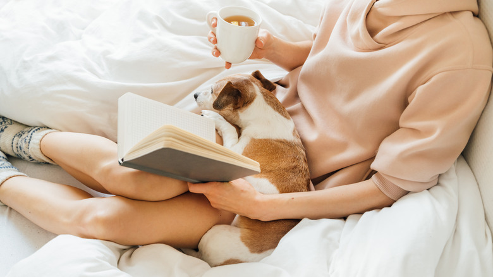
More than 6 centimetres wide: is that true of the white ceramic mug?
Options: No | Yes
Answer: Yes
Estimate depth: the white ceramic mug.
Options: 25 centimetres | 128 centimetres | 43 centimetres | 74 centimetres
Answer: 74 centimetres
